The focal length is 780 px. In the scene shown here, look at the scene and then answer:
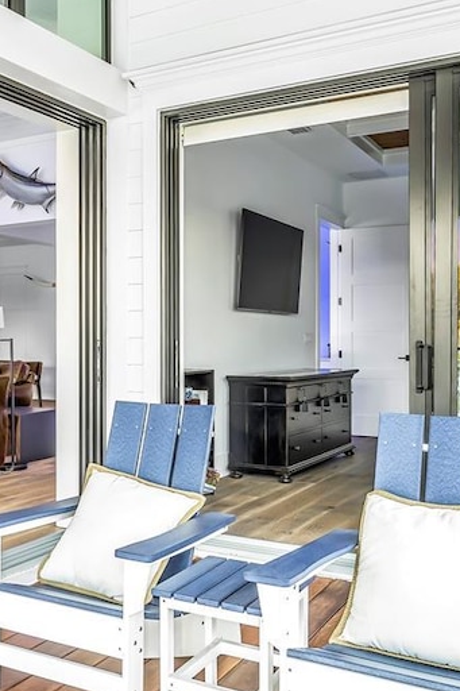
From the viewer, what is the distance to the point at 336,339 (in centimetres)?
916

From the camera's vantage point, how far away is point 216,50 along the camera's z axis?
3.94m

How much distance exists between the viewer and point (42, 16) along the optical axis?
12.0 feet

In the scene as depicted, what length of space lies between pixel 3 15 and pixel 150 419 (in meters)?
1.90

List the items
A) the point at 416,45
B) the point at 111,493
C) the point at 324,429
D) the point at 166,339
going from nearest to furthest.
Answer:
the point at 111,493, the point at 416,45, the point at 166,339, the point at 324,429

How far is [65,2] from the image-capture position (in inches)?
152

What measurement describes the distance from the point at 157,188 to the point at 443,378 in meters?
1.79

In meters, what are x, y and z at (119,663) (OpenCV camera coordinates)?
(-0.41, 1.17, 2.81)

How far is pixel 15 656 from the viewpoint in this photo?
2401 mm

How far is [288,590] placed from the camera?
202cm

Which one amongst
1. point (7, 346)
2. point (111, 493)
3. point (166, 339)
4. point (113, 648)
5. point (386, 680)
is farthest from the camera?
point (7, 346)

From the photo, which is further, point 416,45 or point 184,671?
point 416,45

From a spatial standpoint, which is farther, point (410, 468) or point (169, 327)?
point (169, 327)

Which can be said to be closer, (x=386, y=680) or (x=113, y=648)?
(x=386, y=680)

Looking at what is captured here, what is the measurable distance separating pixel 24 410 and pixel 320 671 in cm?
525

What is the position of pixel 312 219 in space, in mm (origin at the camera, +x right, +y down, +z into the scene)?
(834, -1301, 8182)

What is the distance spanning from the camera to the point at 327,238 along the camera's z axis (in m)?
9.09

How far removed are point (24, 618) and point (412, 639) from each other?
3.82 ft

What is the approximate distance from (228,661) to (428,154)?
7.44 ft

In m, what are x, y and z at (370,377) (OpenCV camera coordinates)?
(1.56, 0.36, 8.97)

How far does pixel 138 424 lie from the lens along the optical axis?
2.92 m

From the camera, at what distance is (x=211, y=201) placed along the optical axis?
6146mm

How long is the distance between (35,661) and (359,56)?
288 cm
